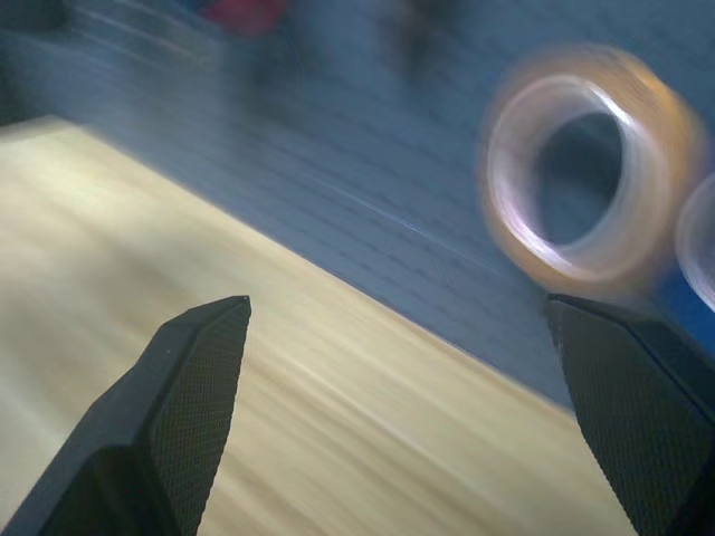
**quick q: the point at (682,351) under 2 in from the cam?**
nope

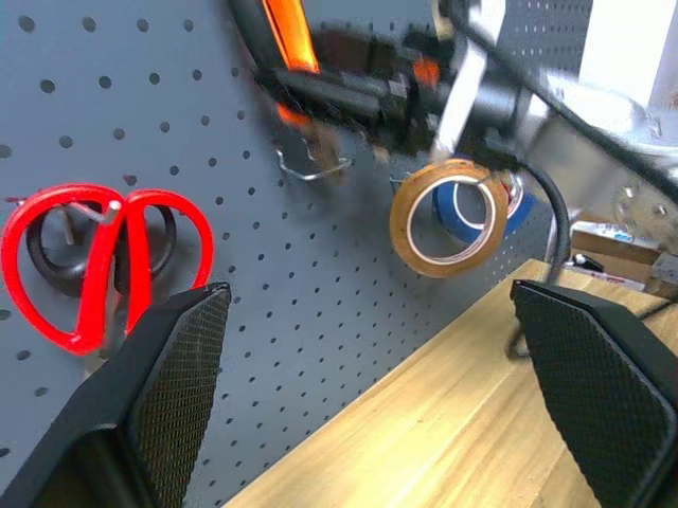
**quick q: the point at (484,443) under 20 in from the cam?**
yep

